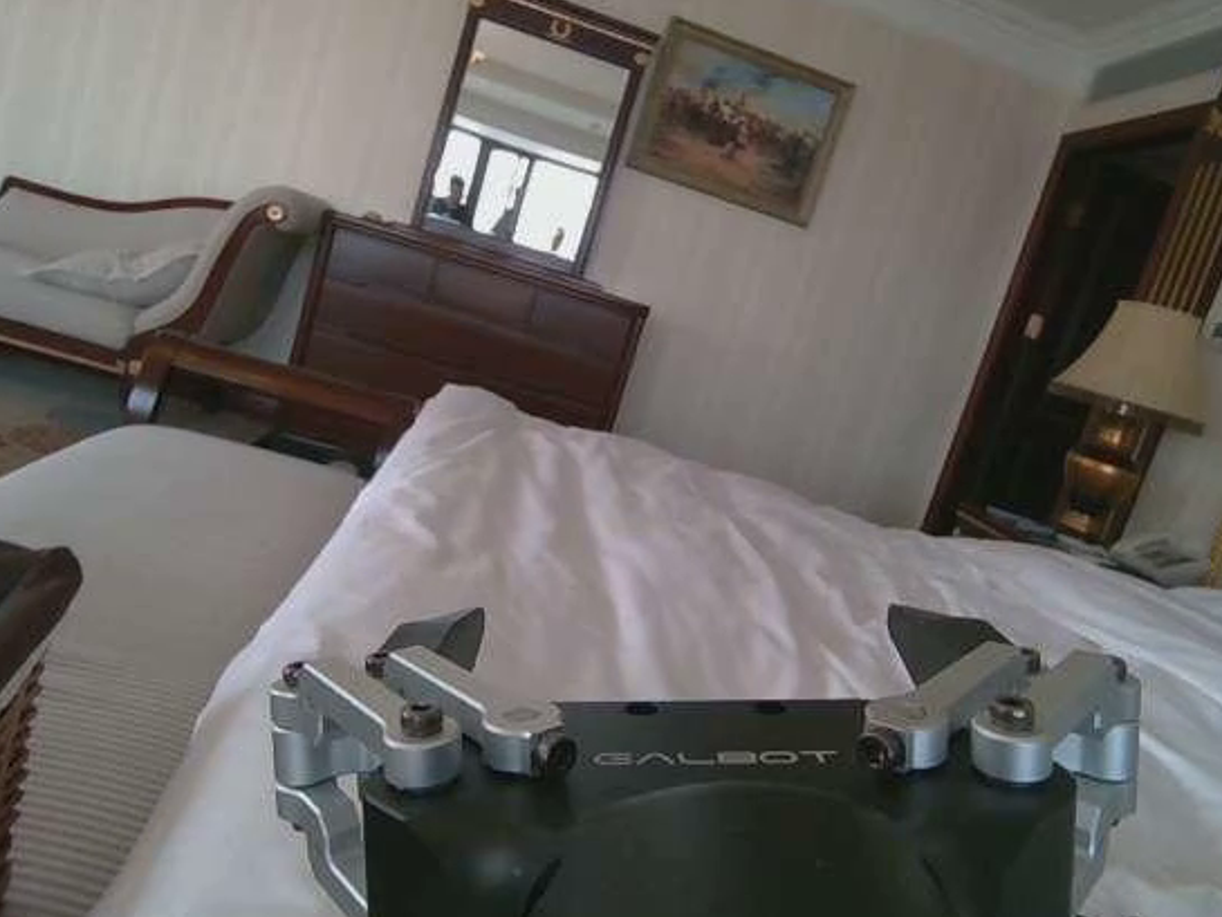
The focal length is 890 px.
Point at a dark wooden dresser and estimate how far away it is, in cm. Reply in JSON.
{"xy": [409, 310], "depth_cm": 300.1}
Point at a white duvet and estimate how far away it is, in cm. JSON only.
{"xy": [633, 572], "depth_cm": 90.9}
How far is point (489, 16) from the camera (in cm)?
327.8
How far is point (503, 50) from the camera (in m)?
3.316
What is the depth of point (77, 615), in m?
0.839
